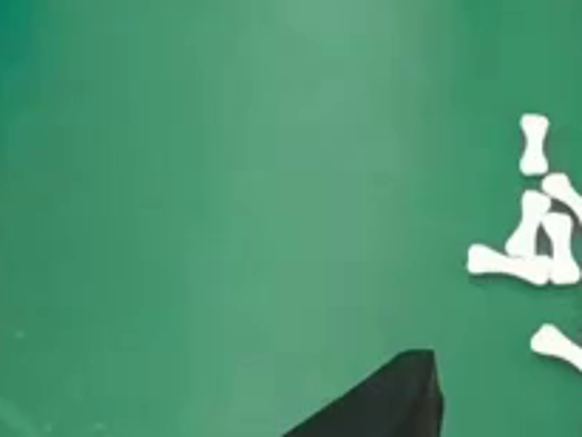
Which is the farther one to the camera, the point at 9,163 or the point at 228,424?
the point at 9,163

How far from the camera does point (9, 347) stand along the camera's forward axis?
0.918 feet

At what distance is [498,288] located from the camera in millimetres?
271

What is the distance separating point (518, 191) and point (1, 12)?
0.680 feet

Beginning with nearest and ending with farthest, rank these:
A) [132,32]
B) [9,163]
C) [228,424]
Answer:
[228,424]
[9,163]
[132,32]

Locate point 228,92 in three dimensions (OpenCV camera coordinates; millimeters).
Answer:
(-20, -44, 337)

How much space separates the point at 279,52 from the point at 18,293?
12.4cm

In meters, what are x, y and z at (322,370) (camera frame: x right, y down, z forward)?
(0.010, 0.042, 0.262)

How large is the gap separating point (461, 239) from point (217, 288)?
7.5cm

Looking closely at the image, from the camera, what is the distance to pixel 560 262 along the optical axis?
0.271m

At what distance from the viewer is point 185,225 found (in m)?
0.301

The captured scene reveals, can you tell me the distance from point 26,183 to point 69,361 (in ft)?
0.235

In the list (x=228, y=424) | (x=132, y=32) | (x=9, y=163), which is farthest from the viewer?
(x=132, y=32)

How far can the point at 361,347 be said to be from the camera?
0.264m

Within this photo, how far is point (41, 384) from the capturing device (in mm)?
271

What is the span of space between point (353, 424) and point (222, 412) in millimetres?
177

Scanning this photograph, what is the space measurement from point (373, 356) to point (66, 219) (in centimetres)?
10.8

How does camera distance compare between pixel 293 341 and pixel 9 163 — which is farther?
pixel 9 163

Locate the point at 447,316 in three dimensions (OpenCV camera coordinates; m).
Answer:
(0.046, 0.029, 0.267)

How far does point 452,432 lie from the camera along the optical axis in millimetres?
244

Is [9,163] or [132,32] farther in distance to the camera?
[132,32]

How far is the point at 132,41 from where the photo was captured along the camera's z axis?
35.9cm

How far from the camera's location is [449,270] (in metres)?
0.277
